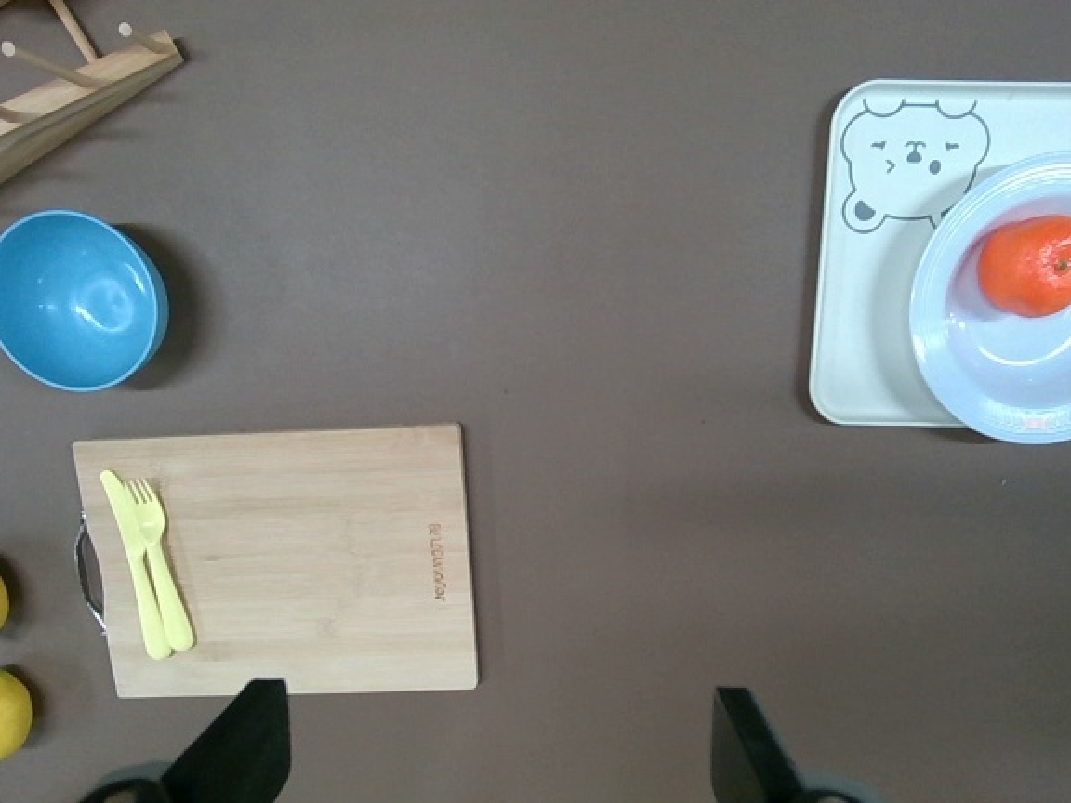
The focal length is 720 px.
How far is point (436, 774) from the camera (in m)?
0.68
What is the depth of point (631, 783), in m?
0.68
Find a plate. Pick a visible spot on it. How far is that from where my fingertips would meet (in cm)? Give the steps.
Where the fingertips would meet: at (501, 726), depth ≈ 16.4 cm
Plate: at (1051, 380), depth ≈ 59.1 cm
Forward = object depth - fingertip depth = 59.1 - 16.4 = 42.7 cm
Right of the fingertips ≈ 42.8 cm
Down from the fingertips ≈ -12.3 cm
Total distance = √(forward² + right² + down²) = √(42.7² + 42.8² + (-12.3)²) = 61.7 cm
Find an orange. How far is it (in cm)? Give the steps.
Position in the image: (1038, 261)
Edges: (1029, 220), (1048, 315)
Size in the image = √((1048 - 1029)² + (315 - 220)²) = 97 px
Actual size ≈ 7.2 cm
Distance = focal length · actual size / size in the image = 720 · 7.2 / 97 = 53.4 cm
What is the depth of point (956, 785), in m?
0.67
